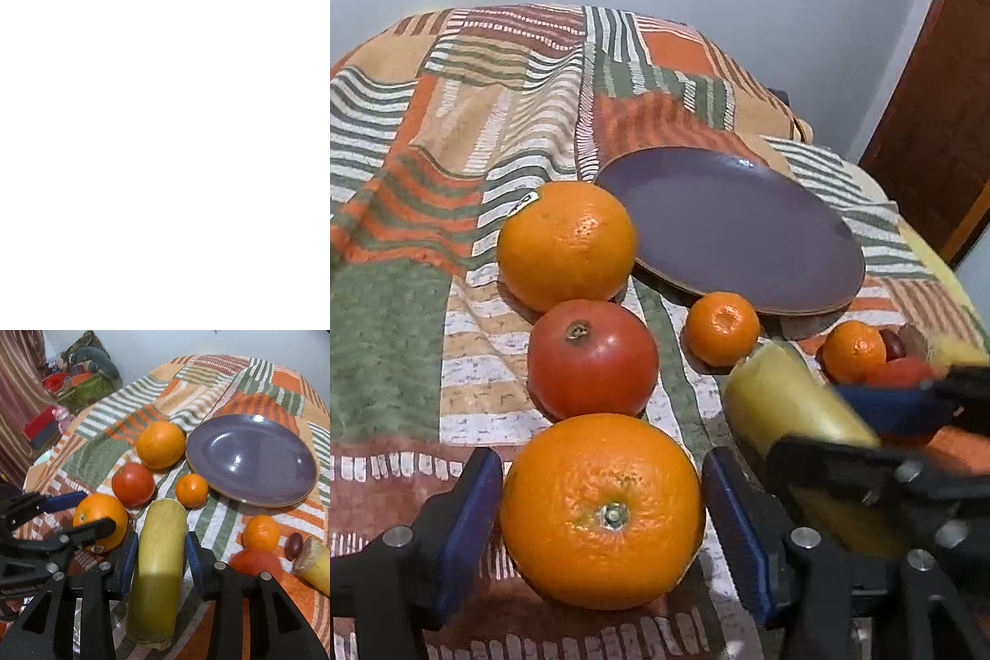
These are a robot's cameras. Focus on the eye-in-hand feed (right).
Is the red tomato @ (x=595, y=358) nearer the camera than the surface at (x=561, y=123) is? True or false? true
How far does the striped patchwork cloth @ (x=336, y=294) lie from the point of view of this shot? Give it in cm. roughly 15.3 cm
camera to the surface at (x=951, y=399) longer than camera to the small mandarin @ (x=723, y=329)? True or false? false
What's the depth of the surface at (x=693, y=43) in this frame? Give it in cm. roughly 60.3 cm
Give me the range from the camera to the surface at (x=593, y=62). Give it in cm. roughly 42.1 cm
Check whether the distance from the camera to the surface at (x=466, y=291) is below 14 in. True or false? true
